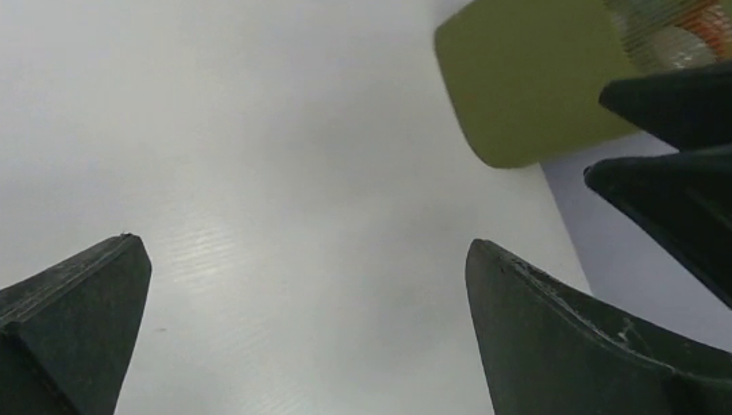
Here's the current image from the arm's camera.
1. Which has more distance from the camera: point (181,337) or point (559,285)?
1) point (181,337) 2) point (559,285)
1
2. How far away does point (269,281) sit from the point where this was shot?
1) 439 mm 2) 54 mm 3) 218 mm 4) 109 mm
1
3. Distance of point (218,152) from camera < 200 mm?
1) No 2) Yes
1
